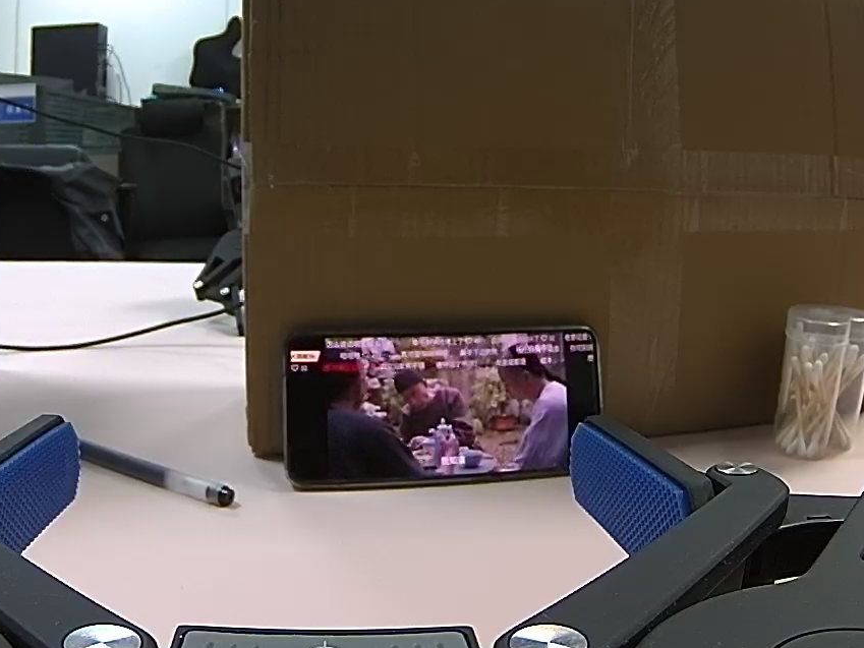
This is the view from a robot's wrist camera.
1. I'd like to know the width of the phone at (481, 405).
Something like 3.0in.
2. What distance is there between the pen at (114, 460) and the large cardboard box at (499, 125)?
They're about 10.2in apart.
